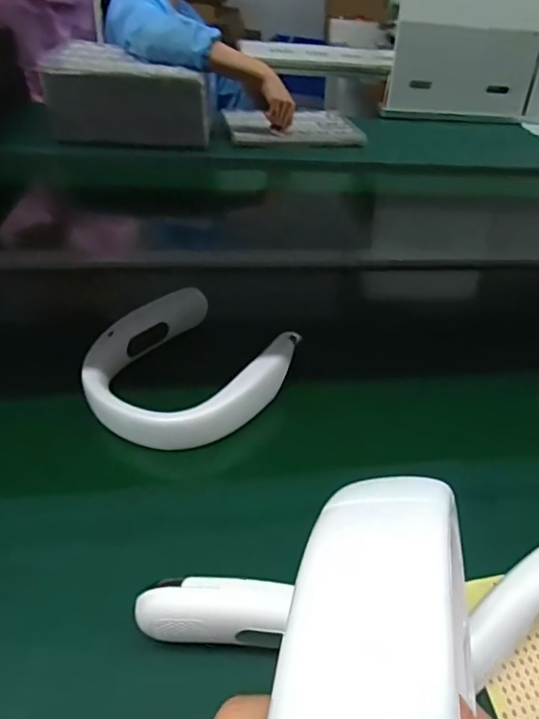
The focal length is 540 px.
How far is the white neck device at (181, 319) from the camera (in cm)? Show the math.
Edges: (99, 335), (264, 408)
Physical size ≈ 19.2 cm
Size in the image = √((264 − 99)² + (408 − 335)²) = 180 px
Depth = focal length × physical size / size in the image = 540 × 19.2 / 180 = 57.6 cm
